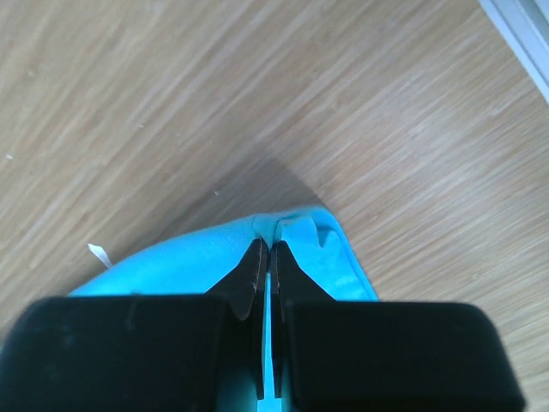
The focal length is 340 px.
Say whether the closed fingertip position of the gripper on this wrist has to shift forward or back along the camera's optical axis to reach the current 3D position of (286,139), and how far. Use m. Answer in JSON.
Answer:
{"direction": "forward", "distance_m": 0.062}

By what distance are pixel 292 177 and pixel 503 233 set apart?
13.6cm

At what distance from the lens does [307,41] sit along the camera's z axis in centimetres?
19.1

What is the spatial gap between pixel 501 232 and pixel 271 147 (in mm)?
153

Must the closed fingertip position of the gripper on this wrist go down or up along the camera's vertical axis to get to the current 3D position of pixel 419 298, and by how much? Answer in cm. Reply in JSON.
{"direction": "down", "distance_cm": 4.6}

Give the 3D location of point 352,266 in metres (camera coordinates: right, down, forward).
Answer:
(0.051, 0.041, 0.226)

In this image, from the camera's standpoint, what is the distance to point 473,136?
19.1 centimetres

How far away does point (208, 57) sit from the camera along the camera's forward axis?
0.667 ft

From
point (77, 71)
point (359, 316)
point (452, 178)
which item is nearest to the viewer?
point (359, 316)

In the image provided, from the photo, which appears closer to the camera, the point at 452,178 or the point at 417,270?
the point at 452,178

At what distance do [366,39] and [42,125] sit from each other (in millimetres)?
227

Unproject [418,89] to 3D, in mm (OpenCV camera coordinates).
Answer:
(80, -65, 189)

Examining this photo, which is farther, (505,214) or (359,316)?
(505,214)

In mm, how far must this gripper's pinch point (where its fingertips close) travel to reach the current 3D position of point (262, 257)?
32

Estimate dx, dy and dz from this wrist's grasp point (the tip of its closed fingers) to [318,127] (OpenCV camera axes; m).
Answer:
(0.029, -0.066, 0.056)

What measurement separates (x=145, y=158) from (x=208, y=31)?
0.094 meters

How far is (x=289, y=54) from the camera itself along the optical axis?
19.5cm

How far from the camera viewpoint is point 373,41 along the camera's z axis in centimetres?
18.5

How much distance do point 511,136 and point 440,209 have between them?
0.055m

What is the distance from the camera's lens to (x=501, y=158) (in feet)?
0.632

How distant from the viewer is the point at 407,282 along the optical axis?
0.228 metres

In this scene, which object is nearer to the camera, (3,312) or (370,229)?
(370,229)

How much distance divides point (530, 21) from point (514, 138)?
0.194 feet

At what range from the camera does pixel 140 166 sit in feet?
0.773

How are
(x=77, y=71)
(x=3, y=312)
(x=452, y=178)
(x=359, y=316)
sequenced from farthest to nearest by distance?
1. (x=3, y=312)
2. (x=77, y=71)
3. (x=452, y=178)
4. (x=359, y=316)

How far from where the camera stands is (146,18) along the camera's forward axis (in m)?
0.202

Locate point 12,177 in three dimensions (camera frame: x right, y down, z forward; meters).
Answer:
(-0.205, -0.022, 0.259)
